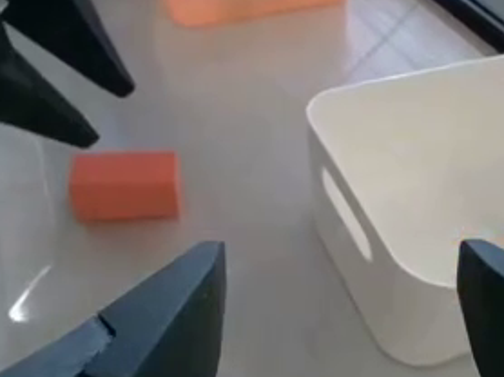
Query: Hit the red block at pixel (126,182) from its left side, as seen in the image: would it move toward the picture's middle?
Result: yes
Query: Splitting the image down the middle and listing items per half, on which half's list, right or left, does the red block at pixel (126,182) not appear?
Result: right
